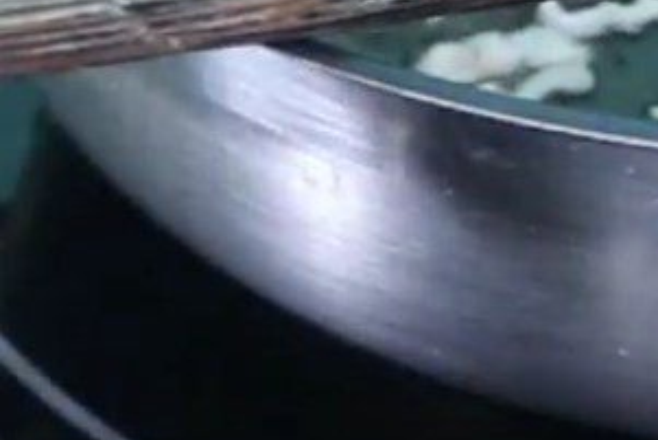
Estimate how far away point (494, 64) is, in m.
0.815
